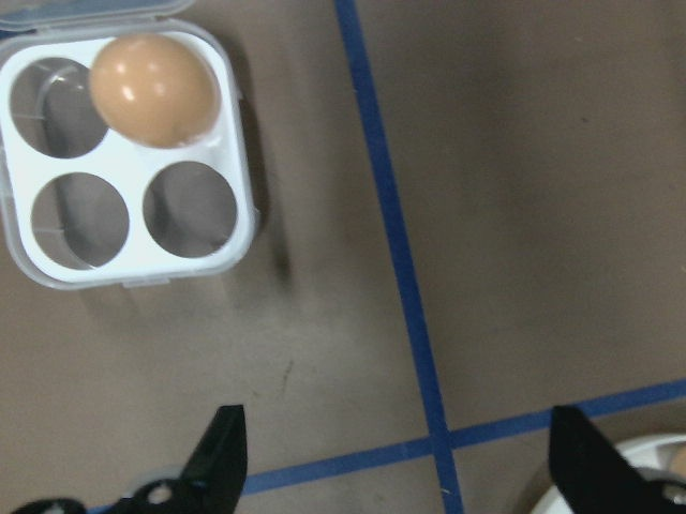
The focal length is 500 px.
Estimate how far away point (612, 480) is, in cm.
10.4
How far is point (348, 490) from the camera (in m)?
0.26
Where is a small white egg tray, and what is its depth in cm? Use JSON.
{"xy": [127, 165], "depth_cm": 20.9}
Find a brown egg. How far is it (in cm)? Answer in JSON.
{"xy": [153, 90], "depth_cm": 17.9}
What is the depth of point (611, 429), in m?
0.26
